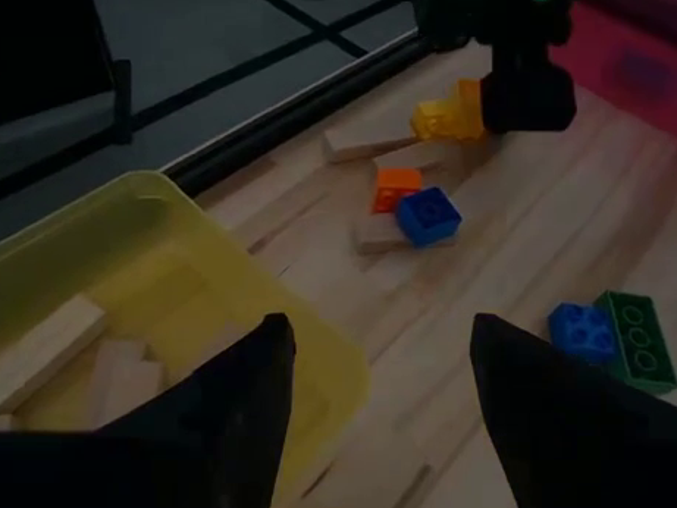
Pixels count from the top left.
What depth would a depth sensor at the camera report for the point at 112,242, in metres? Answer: 0.291 m
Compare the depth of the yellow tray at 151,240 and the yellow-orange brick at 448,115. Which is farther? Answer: the yellow-orange brick
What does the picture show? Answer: A dim view past dark gripper fingers shows a wooden surface with colourful plastic bricks, wooden blocks and plastic bins.
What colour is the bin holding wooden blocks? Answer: The bin is yellow.
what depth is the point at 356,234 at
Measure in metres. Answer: 0.341 m
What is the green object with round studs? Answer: It is a plastic toy building brick.
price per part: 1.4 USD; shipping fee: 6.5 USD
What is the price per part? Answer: 1.4 USD
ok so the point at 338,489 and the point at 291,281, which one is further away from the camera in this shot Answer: the point at 291,281
